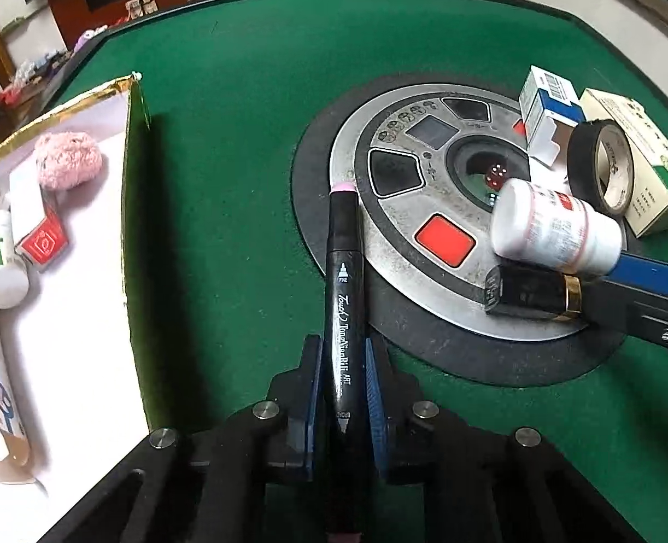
**Question:** How far into the scene is the white bottle at (554, 227), counting from the camera? Tell me briefly.
**Answer:** I'd say 11.5 cm.

**Question:** Which one's nearer, the black marker at (344, 304) or the spot at (295, 473)? Tell me briefly.
**Answer:** The spot at (295, 473).

**Question:** If I'm looking through this camera, how far away is the spot at (485, 57)? Tell me briefly.
**Answer:** 24.8 cm, roughly.

**Question:** is the spot at (239, 204) nearer to camera compared to the spot at (479, 424)
Return a boolean.
**Answer:** false

**Question:** What's the distance to the black tube at (532, 291) from the camera position? Tell me briefly.
**Answer:** 12.1 cm or so.

**Question:** what depth is the spot at (134, 247) at
Tell me briefly.
**Answer:** It's roughly 12.6 cm from the lens.

